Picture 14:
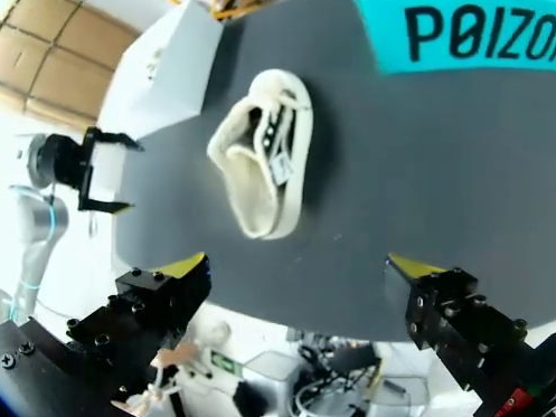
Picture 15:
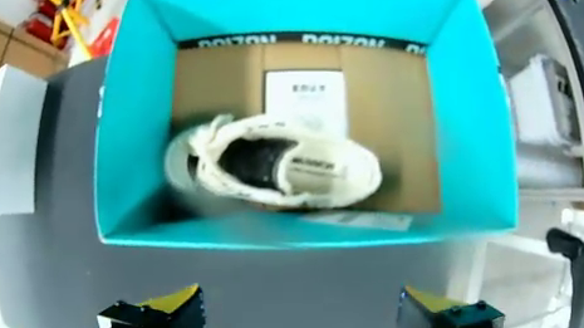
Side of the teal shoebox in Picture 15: left.
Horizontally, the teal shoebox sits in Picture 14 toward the right.
